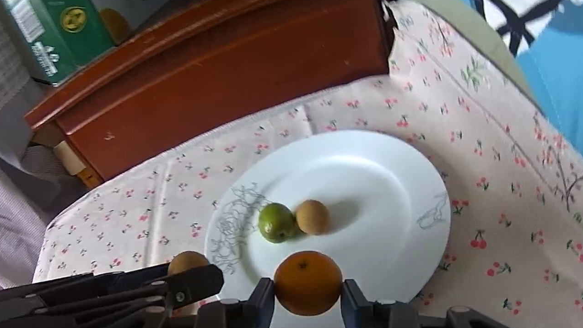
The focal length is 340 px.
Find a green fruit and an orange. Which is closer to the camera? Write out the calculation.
Green fruit: at (278, 226), depth ≈ 26.4 cm
Orange: at (309, 279), depth ≈ 13.5 cm
Comparison: 13.5 < 26.4
Closer to the camera: orange
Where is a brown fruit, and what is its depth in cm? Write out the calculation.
Position in the image: (311, 215)
Edge pixels: (295, 217), (330, 217)
Size in the image = 330 - 295 = 35 px
True size ≈ 2.7 cm
Depth = focal length * true size / size in the image = 340 * 2.7 / 35 = 26.2 cm
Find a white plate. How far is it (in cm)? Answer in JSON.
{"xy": [385, 197], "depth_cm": 27.6}
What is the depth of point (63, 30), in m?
0.266
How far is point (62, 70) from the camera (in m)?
0.301
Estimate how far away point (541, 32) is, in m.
0.135
